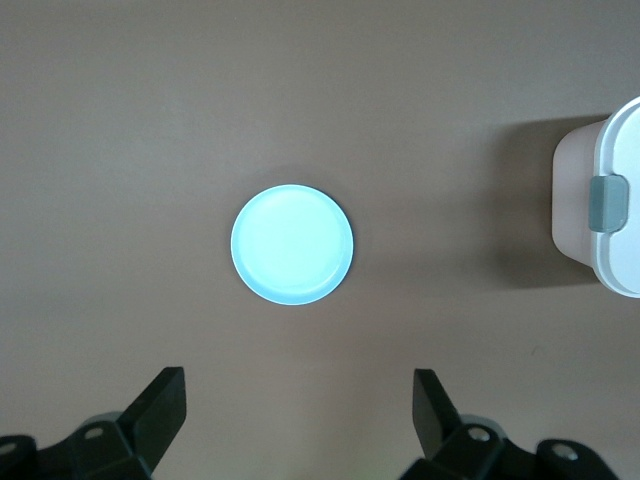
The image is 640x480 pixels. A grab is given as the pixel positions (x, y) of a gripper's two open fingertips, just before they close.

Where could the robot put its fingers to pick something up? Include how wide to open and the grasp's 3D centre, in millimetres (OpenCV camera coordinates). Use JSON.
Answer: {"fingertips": [[326, 260], [352, 272]], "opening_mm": 45, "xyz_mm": [26, 35, 608]}

